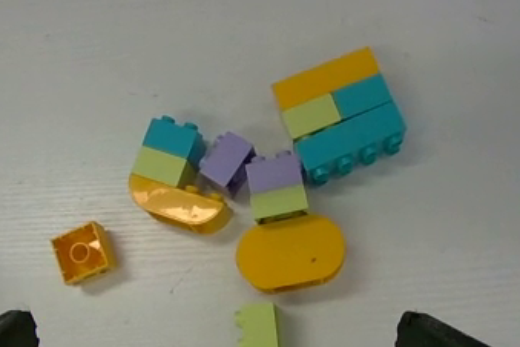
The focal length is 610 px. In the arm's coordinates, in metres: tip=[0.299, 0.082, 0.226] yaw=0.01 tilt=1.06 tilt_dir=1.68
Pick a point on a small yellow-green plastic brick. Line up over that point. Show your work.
Small yellow-green plastic brick: pixel (256, 318)
Spot straight below the gripper: (279, 345)
Error right in the image ≈ -0.013 m
Error up in the image ≈ 0.015 m
Image right, in the arm's axes = (cos(yaw), sin(yaw)) = (cos(0.01), sin(0.01)) = (1.000, 0.010)
Image up, in the arm's axes = (-sin(yaw), cos(yaw)) = (-0.010, 1.000)
Move = error right × image right + error up × image up = -0.013 × (1.000, 0.010) + 0.015 × (-0.010, 1.000) = (-0.013, 0.015) m
Target = tip + move = (0.299, 0.082) + (-0.013, 0.015) = (0.286, 0.097) m
Length of the move = √((-0.013)² + 0.015²) = 0.01985 m
Lined up already (within 0.02 m)? 0.01985 < 0.02, so yes
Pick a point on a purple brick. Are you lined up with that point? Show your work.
Purple brick: pixel (281, 172)
Spot straight below the gripper: (279, 345)
Error right in the image ≈ 0.004 m
Error up in the image ≈ 0.099 m
Image right, in the arm's axes = (cos(yaw), sin(yaw)) = (cos(0.01), sin(0.01)) = (1.000, 0.010)
Image up, in the arm's axes = (-sin(yaw), cos(yaw)) = (-0.010, 1.000)
Move = error right × image right + error up × image up = 0.004 × (1.000, 0.010) + 0.099 × (-0.010, 1.000) = (0.003, 0.099) m
Target = tip + move = (0.299, 0.082) + (0.003, 0.099) = (0.302, 0.181) m
Length of the move = √(0.003² + 0.099²) = 0.099 m
Lined up (within 0.02 m)? 0.099 ≥ 0.02, so no
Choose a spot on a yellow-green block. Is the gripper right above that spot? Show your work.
Yellow-green block: pixel (318, 112)
Spot straight below the gripper: (279, 345)
Error right in the image ≈ 0.026 m
Error up in the image ≈ 0.136 m
Image right, in the arm's axes = (cos(yaw), sin(yaw)) = (cos(0.01), sin(0.01)) = (1.000, 0.010)
Image up, in the arm's axes = (-sin(yaw), cos(yaw)) = (-0.010, 1.000)
Move = error right × image right + error up × image up = 0.026 × (1.000, 0.010) + 0.136 × (-0.010, 1.000) = (0.025, 0.136) m
Target = tip + move = (0.299, 0.082) + (0.025, 0.136) = (0.324, 0.218) m
Length of the move = √(0.025² + 0.136²) = 0.138 m
Lined up (within 0.02 m)? 0.138 ≥ 0.02, so no
